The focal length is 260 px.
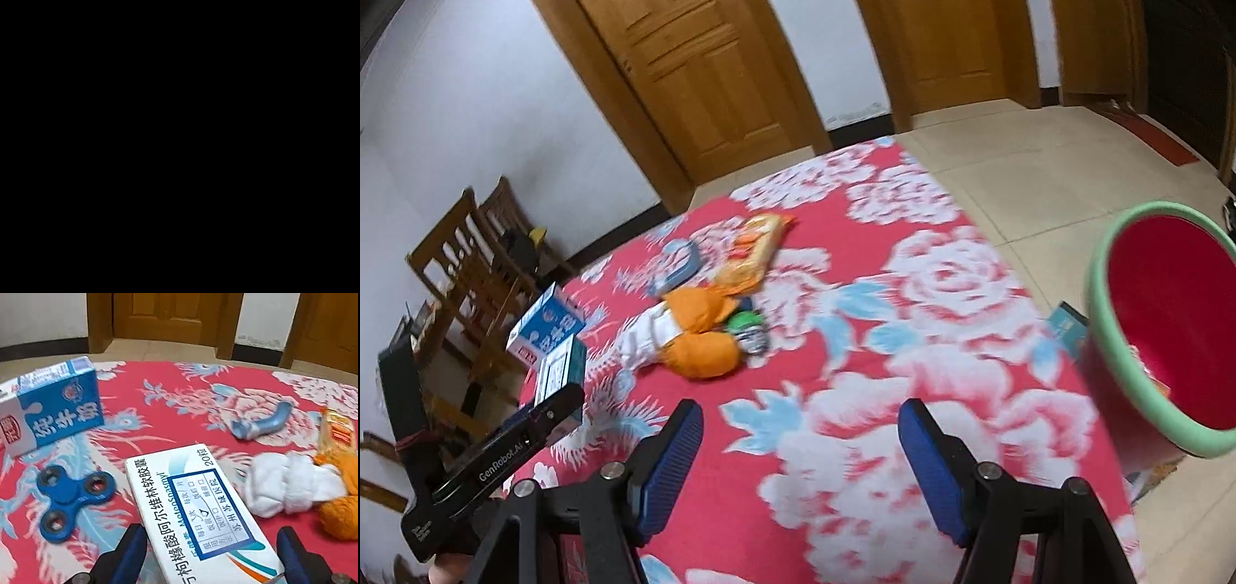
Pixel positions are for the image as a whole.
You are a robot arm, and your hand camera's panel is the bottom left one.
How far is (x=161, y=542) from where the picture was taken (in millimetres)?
102

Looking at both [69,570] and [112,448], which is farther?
[112,448]

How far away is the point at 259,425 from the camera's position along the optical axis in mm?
248

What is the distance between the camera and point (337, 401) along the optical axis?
0.329 m

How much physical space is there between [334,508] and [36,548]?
22.3 centimetres

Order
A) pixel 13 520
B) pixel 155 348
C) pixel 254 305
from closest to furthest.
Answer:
pixel 13 520 < pixel 254 305 < pixel 155 348

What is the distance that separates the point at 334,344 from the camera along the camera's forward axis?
1706 mm

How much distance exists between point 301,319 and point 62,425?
5.612ft

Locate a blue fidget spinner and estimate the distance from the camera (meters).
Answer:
(74, 498), 0.179 meters

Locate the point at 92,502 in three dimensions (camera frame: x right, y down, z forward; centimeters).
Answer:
(-6.7, 4.7, 18.4)

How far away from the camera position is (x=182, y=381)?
1.079 feet

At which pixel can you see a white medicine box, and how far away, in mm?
[201, 525], 110 mm

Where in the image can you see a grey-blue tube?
(261, 425)

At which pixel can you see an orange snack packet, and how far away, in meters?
(338, 433), 0.234 meters

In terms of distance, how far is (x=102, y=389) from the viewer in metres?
0.309

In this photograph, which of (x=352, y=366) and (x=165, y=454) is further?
(x=352, y=366)

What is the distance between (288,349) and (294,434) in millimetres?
1600

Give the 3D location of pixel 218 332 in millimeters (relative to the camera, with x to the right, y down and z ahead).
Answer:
(253, -742, 1673)

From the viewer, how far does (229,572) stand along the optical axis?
3.68 inches

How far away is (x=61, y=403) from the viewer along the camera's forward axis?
219 mm

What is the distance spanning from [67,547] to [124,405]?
17.0 cm
